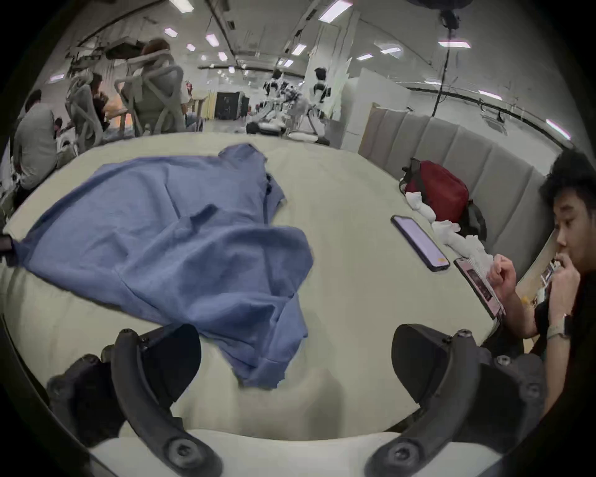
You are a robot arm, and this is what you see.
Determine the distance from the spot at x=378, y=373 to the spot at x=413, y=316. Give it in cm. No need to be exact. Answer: 9
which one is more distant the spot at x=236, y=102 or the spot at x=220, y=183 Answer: spot at x=236, y=102
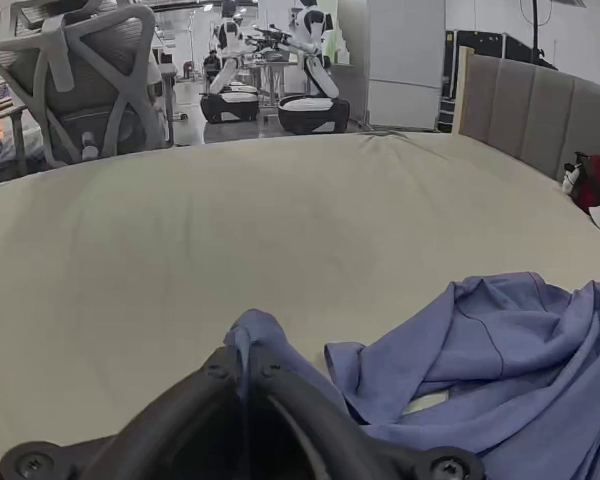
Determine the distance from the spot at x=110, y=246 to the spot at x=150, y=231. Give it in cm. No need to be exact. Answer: 7
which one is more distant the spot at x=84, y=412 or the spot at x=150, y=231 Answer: spot at x=150, y=231
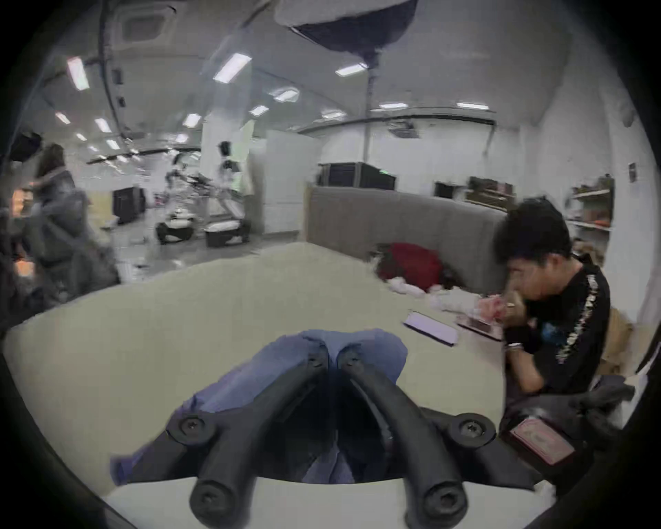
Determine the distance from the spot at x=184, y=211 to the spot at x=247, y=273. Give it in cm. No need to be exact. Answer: 363
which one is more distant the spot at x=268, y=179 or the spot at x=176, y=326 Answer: spot at x=268, y=179
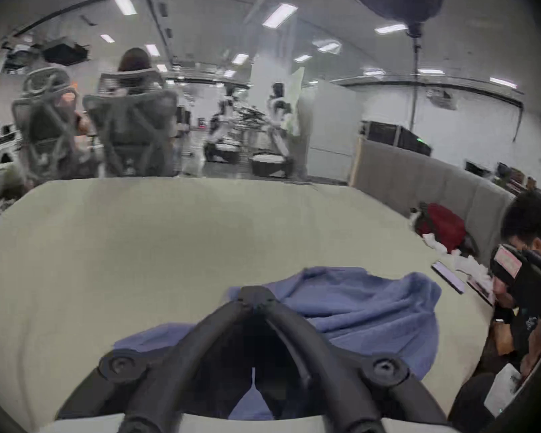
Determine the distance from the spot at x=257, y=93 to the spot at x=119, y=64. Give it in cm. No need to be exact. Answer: 535
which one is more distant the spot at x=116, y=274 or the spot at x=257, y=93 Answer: spot at x=257, y=93
